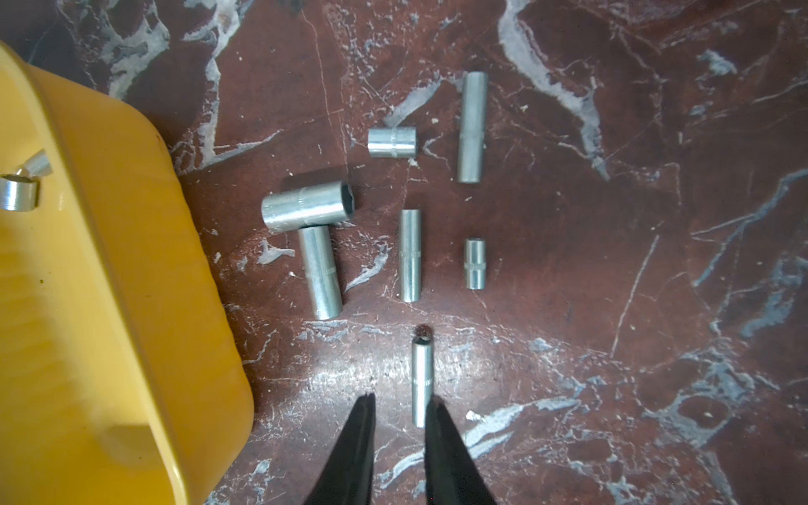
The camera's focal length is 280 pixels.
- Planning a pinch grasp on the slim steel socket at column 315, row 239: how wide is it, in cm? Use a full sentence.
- A grasp on the slim steel socket at column 315, row 239 requires a jaw opening of about 1.7cm.
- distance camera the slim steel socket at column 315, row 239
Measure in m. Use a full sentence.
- The slim steel socket at column 315, row 239 sits 0.154m from the camera.
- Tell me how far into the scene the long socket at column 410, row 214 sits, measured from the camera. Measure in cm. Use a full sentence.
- The long socket at column 410, row 214 sits 14.7cm from the camera.
